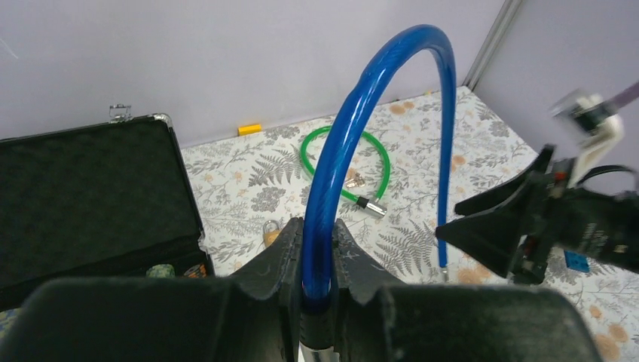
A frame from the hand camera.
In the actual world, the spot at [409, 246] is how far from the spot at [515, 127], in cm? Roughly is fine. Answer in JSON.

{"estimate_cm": 51}

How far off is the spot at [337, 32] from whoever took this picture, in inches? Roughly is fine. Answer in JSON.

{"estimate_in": 25}

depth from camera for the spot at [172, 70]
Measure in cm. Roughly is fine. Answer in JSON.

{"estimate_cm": 56}

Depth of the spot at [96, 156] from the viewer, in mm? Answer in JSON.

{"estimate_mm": 432}

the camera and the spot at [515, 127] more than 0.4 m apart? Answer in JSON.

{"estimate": true}

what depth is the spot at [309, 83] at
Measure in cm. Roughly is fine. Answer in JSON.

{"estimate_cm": 71}

